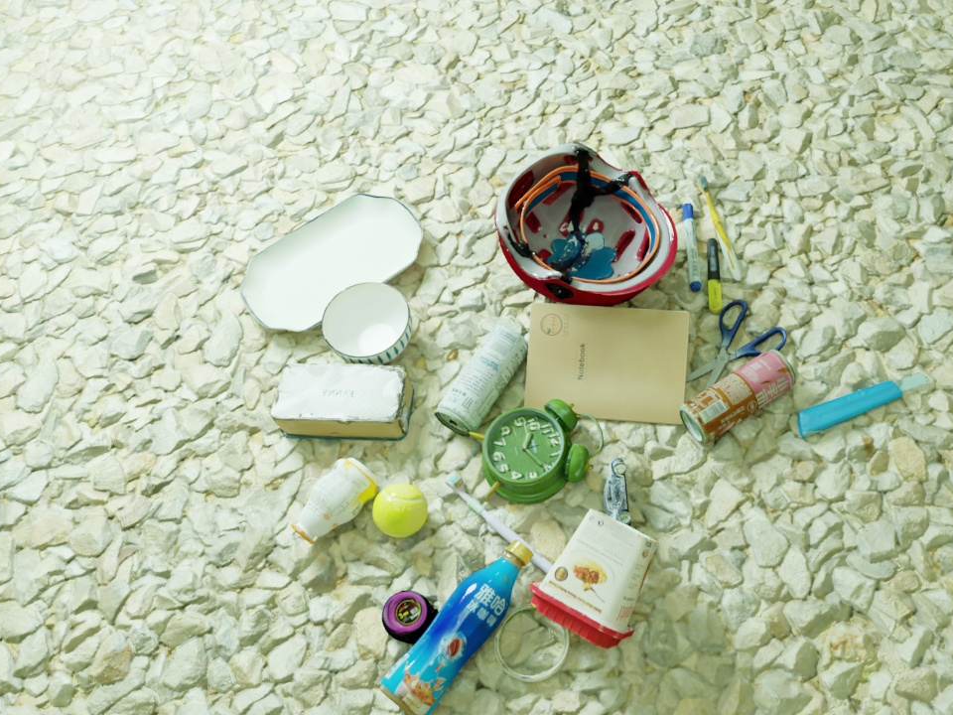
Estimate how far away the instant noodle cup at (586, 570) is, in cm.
101.1
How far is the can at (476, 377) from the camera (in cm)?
118.0
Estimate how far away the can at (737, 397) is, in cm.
115.2
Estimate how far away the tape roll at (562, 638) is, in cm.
103.9
